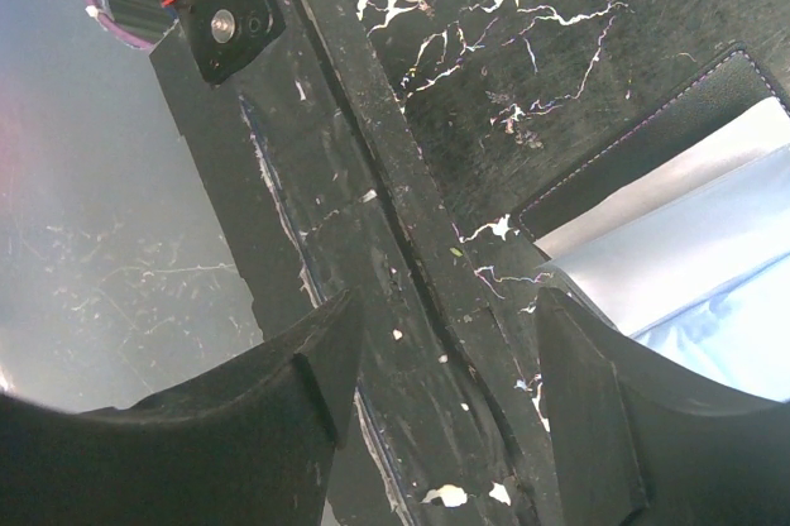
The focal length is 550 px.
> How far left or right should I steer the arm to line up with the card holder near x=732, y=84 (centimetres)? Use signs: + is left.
-9.3
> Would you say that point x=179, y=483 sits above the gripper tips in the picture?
no
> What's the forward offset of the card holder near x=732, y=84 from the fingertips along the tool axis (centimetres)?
6.8
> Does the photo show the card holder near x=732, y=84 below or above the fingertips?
above
